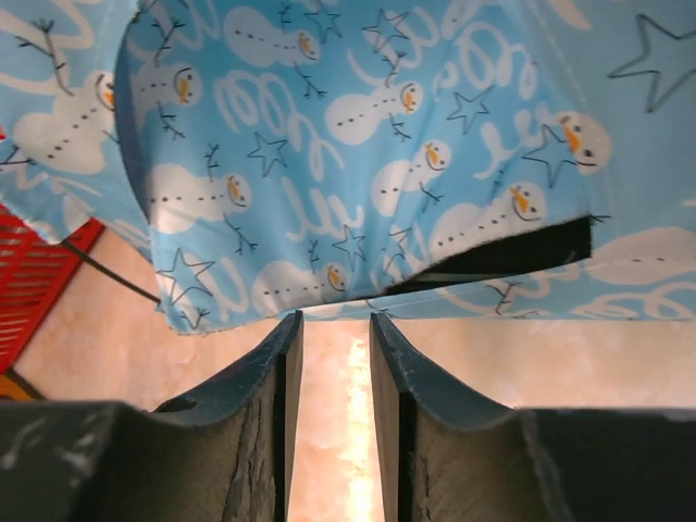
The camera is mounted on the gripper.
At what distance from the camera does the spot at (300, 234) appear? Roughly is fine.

0.24m

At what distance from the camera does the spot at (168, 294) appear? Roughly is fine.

0.21m

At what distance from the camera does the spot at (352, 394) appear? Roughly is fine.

0.27m

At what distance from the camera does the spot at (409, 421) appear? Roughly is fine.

0.07m

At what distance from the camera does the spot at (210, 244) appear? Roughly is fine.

0.22m

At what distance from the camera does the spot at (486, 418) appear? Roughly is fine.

0.07m

